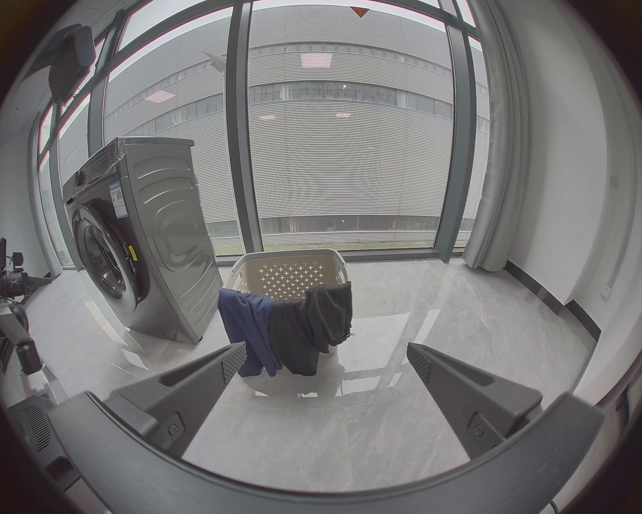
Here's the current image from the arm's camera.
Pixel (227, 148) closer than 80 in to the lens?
yes
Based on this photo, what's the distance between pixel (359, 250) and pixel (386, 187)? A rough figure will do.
approx. 20 in
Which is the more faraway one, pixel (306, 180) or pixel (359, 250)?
pixel (359, 250)
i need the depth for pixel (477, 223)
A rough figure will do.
approx. 40 in
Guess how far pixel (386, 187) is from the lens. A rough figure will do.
approx. 45 in
